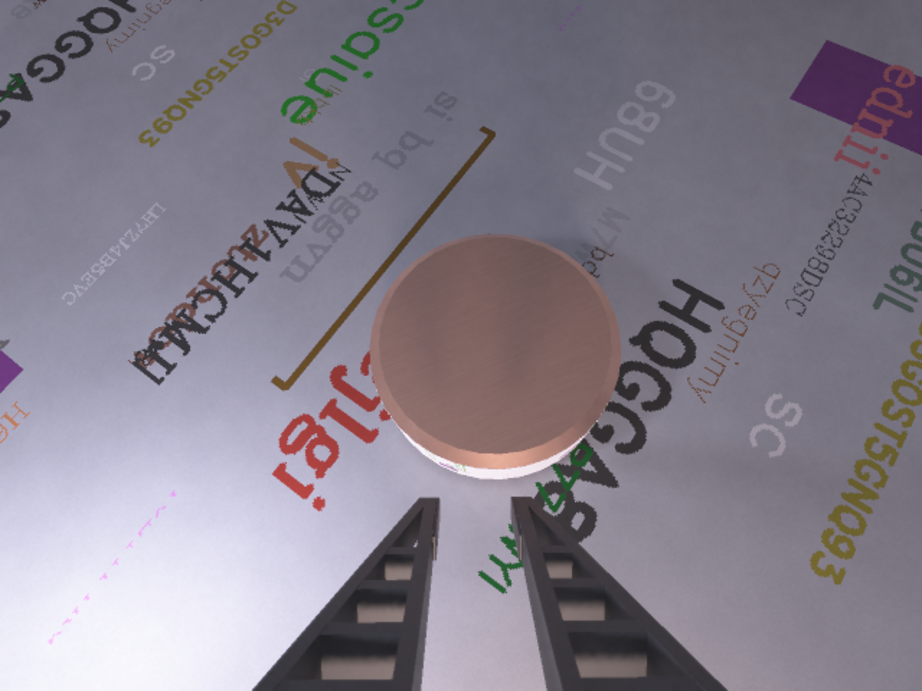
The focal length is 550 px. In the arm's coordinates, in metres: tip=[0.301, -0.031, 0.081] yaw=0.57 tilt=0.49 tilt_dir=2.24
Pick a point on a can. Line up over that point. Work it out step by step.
Can: pixel (494, 354)
Where the gripper would land: (481, 520)
Offset right in the picture ≈ 0.006 m
Offset up in the picture ≈ 0.051 m
Picture right, in the arm's axes = (cos(yaw), sin(yaw)) = (cos(0.57), sin(0.57)) = (0.842, 0.540)
Picture up, in the arm's axes = (-sin(yaw), cos(yaw)) = (-0.540, 0.842)
Move = offset right · picture right + offset up · picture up = 0.006 · (0.842, 0.540) + 0.051 · (-0.540, 0.842) = (-0.022, 0.046) m
Target = tip + move = (0.301, -0.031) + (-0.022, 0.046) = (0.279, 0.015) m
Length of the move = √((-0.022)² + 0.046²) = 0.051 m
Lined up before the move (within 0.02 m)? 0.051 ≥ 0.02, so no
